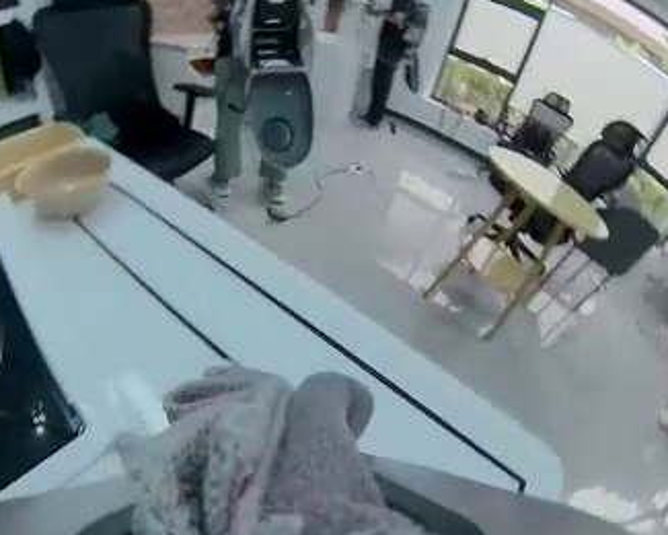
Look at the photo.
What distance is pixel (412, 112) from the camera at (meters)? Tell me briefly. The range from the camera to pixel (412, 112) is 3.88 metres.
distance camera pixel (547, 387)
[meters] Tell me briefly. The range from the camera to pixel (547, 387) is 1.40 metres.
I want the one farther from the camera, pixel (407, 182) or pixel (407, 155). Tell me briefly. For pixel (407, 182) versus pixel (407, 155), the deeper object is pixel (407, 155).
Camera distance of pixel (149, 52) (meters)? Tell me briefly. In camera coordinates, pixel (149, 52) has a depth of 1.19 metres.
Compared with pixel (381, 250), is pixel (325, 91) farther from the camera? yes
